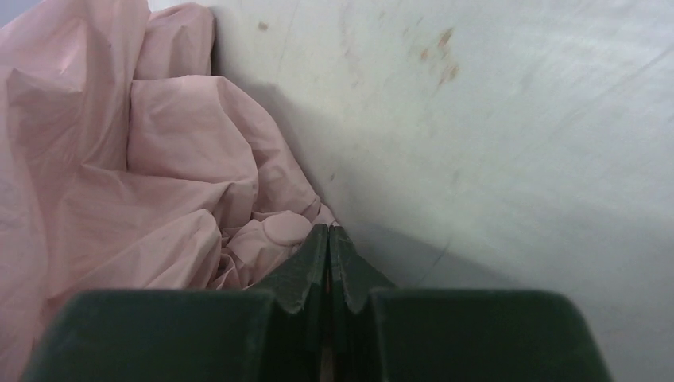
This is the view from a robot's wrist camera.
Operator: Which would the camera see as farther away: point column 597, row 72 or point column 260, row 91?
Robot: The farther one is point column 260, row 91.
Operator: How far apart, point to point, are point column 251, row 229 and point column 613, row 170? No need to be exact.
Robot: It comes to 0.14 metres.
Operator: Which lies at the greater depth: point column 613, row 170 or point column 241, row 185?
Robot: Point column 241, row 185, it's more distant.
Operator: Along the viewing direction, how far away is point column 468, row 226? No need to be exact.
Robot: Maybe 0.11 metres.
Operator: Judging from the image, how far is point column 241, row 185 from point column 336, row 221? No need to be exact.
Robot: Approximately 0.05 metres.
Operator: Give me the range from the camera to point column 251, row 229. No need to be exact.
Robot: The camera is 0.16 metres from point column 251, row 229.
